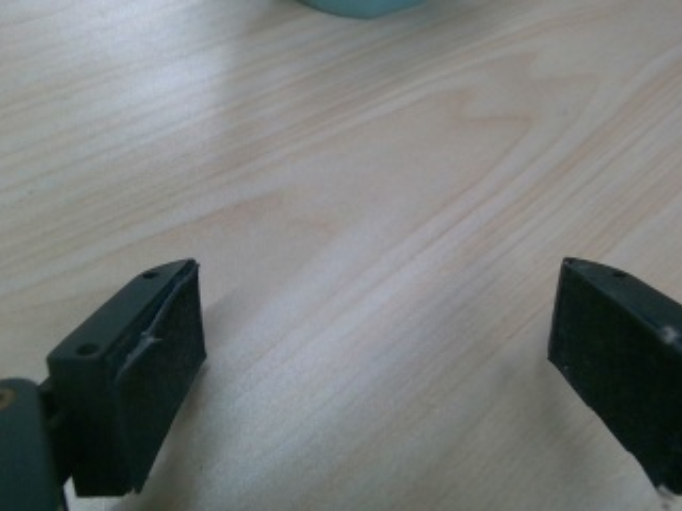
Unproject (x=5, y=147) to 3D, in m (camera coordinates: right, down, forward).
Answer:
(-0.092, -0.029, 0.123)

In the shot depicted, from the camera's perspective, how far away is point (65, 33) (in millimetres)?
146

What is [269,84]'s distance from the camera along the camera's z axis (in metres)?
0.148

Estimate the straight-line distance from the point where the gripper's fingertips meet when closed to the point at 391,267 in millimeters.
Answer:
12

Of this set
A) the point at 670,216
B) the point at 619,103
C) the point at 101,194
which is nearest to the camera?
the point at 101,194

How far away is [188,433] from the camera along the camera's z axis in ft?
0.319

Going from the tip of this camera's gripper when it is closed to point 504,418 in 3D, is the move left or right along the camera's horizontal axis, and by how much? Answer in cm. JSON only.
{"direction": "right", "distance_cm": 3.0}

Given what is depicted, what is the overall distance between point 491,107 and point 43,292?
143 mm

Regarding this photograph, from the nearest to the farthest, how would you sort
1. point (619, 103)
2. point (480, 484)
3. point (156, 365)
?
point (156, 365), point (480, 484), point (619, 103)

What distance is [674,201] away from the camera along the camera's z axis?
14.7cm

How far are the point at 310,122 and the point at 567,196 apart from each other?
0.082 m

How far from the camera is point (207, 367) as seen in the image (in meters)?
0.104

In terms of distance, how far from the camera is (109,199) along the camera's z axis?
12.1 centimetres

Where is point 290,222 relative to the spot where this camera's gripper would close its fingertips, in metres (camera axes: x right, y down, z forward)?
(-0.021, -0.016, 0.011)

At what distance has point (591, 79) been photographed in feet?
0.564

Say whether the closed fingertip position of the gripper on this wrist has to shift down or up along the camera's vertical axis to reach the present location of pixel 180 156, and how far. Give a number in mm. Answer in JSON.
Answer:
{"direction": "up", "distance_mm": 36}

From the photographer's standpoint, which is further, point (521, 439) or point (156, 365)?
point (521, 439)

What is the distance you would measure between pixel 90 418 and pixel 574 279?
84 millimetres

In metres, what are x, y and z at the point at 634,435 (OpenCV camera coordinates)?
(0.047, 0.029, 0.075)

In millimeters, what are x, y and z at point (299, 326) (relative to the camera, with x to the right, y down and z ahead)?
(-10, 17, 112)

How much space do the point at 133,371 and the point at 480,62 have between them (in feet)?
0.514

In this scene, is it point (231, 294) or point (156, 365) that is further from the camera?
point (231, 294)

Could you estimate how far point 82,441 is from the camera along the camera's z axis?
6.2 centimetres

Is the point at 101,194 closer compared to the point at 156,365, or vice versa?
the point at 156,365

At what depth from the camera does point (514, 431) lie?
0.107m

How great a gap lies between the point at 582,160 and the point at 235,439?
5.27 inches

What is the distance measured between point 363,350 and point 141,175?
7.6cm
